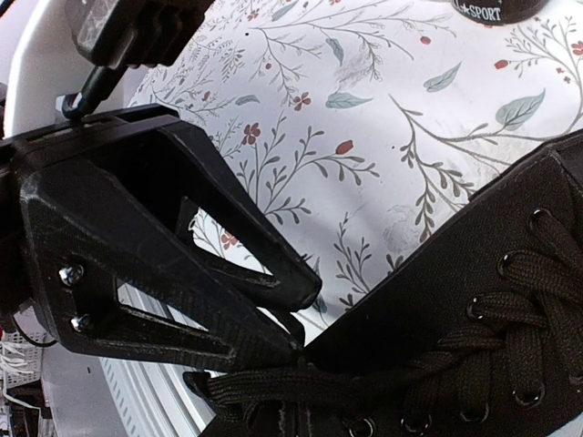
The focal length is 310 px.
Of point (226, 243) and point (199, 204), the one in front from the camera's view is point (199, 204).
The depth offset of point (467, 39) relative to point (522, 195) is 5.5 centimetres.
The estimated distance from point (76, 255) to point (97, 228) is 1.1 centimetres.
Of point (293, 290) and point (76, 255), the one with the larger depth is point (293, 290).
